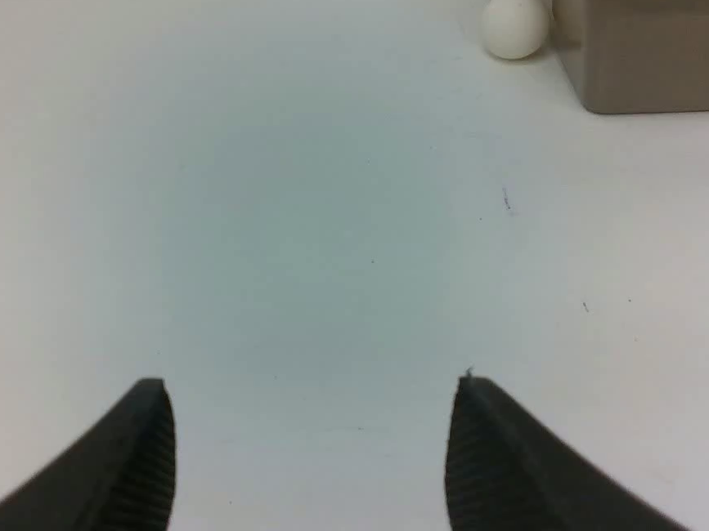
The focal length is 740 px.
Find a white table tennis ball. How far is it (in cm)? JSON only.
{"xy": [516, 13], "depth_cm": 42.9}
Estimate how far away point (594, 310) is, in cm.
30.6
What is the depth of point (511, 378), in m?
0.28
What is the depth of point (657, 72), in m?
0.38
